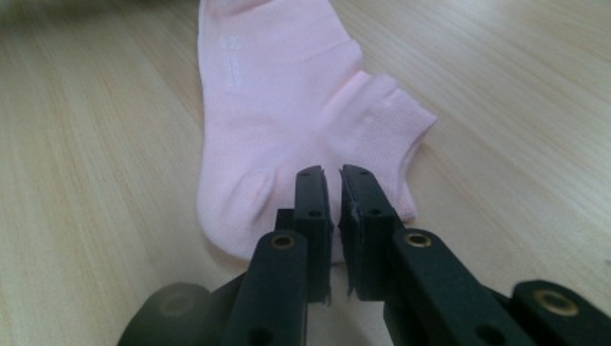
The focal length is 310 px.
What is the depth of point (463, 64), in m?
0.174
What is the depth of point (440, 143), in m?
0.141
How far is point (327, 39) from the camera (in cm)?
16.8
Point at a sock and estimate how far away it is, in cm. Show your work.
Position in the image: (300, 113)
Opposite edges: (205, 129), (427, 129)
Size in the image = 427 - 205 = 222 px
True size ≈ 8.7 cm
Depth = focal length * true size / size in the image = 310 * 8.7 / 222 = 12.1 cm
